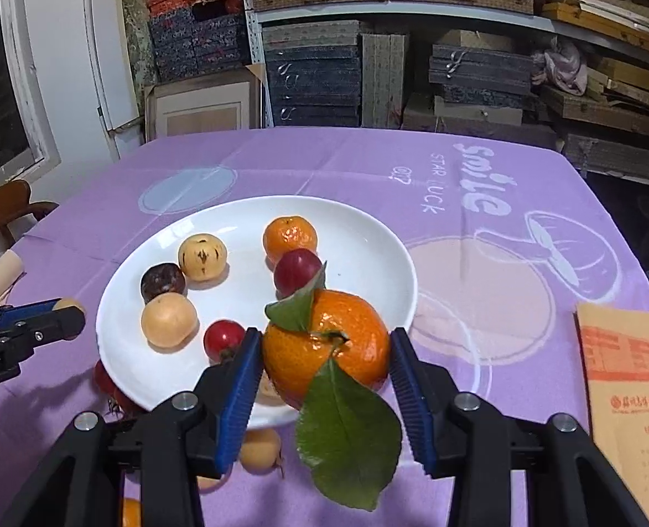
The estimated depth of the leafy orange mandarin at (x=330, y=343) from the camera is 99 mm.
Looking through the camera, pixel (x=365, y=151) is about 545 mm away.
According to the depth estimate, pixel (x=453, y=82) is 1069 mm from the camera.
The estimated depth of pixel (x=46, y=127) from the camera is 994 mm.
